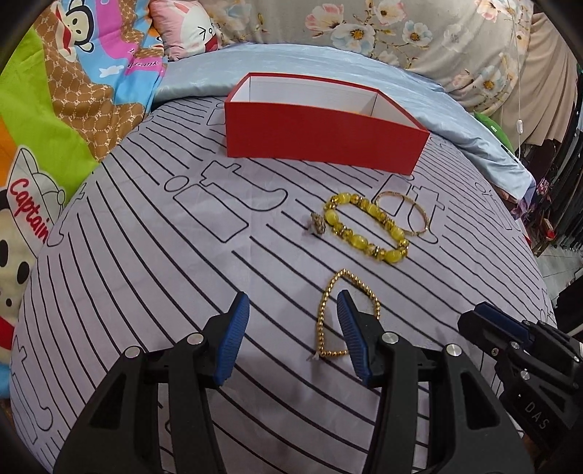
how far is it pixel (99,251) to the open red box at (321,140)
Tell me briefly.
Around 24cm, point to point.
Quick one: pixel (363,264) nearer the lens than the open red box at (321,140)? Write 1 for yes and 0 for no.
1
How far from pixel (363,264) is pixel (349,309)? Tell me briefly.
approx 7cm
What is the depth value of pixel (173,146)? Tell me briefly.
24cm.
What's the range from the camera to pixel (384,311)? Tell me briefly.
Maybe 14cm.
Depth-wise, how much farther is pixel (99,251) than pixel (388,360)? Tell me briefly.
Roughly 7cm farther from the camera.
depth of pixel (349,309)
Tell me briefly.
About 10cm from the camera.
What's the z-distance of pixel (141,222) from the camera? Tell me briefly.
Depth: 16cm.
